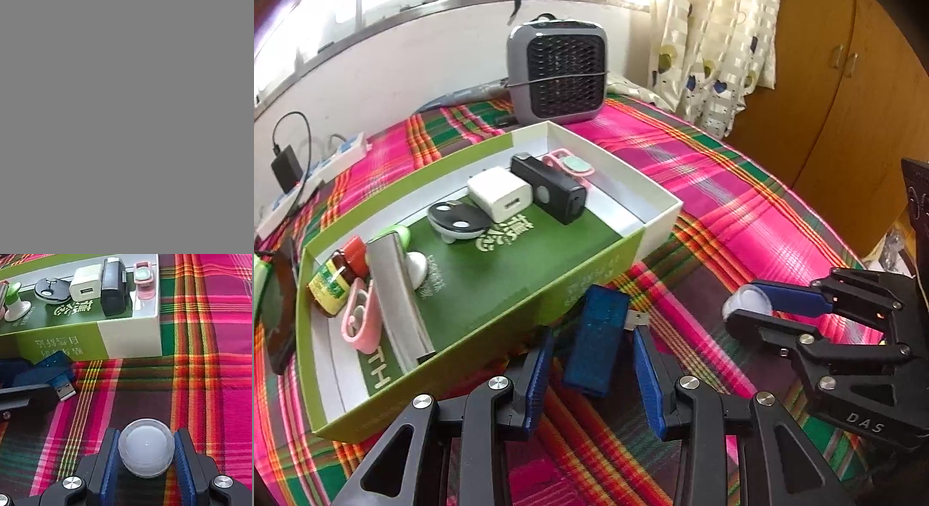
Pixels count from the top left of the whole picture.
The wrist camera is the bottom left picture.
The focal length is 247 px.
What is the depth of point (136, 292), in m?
0.216
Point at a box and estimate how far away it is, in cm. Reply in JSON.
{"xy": [130, 341], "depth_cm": 15.9}
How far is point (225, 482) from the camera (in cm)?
7.7
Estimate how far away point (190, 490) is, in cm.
7.4
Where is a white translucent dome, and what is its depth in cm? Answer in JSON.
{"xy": [146, 451], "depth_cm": 11.0}
